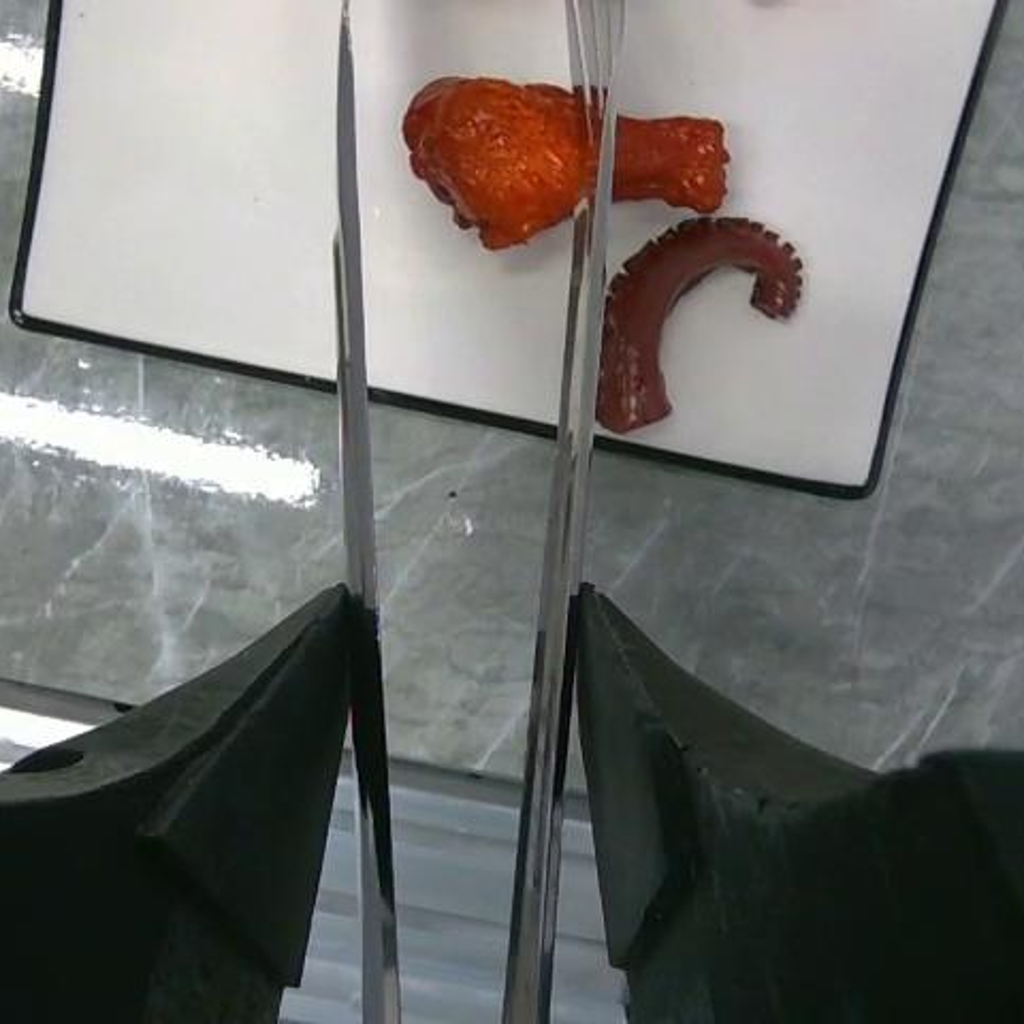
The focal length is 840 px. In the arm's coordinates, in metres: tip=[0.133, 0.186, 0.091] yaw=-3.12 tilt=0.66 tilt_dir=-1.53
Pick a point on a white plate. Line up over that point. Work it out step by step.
White plate: pixel (180, 222)
Going straight down, the gripper lands at: (480, 507)
Offset right in the image: about -0.070 m
Offset up in the image: about 0.074 m
Image right, in the arm's axes = (cos(yaw), sin(yaw)) = (cos(-3.12), sin(-3.12)) = (-1.000, -0.022)
Image up, in the arm's axes = (-sin(yaw), cos(yaw)) = (0.022, -1.000)
Move = offset right * image right + offset up * image up = -0.070 * (-1.000, -0.022) + 0.074 * (0.022, -1.000) = (0.072, -0.072) m
New position = tip + move = (0.133, 0.186) + (0.072, -0.072) = (0.205, 0.114) m
Distance to move = sqrt(0.072^2 + (-0.072)^2) = 0.102 m
Lined up to begin with (within 0.02 m)? 0.102 >= 0.02, so no
